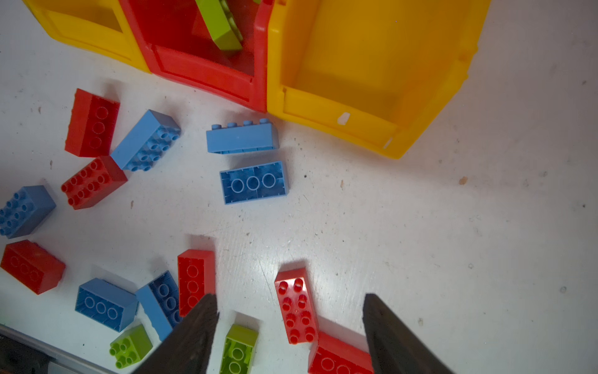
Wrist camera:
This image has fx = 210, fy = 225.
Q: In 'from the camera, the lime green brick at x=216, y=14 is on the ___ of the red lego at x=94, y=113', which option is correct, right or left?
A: right
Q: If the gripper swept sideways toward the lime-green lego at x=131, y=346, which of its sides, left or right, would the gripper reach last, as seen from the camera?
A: left
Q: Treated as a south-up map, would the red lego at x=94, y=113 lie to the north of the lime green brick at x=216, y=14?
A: yes
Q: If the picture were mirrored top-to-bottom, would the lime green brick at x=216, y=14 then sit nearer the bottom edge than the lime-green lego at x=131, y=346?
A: yes
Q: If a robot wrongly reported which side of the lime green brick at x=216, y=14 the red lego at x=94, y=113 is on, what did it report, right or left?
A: right
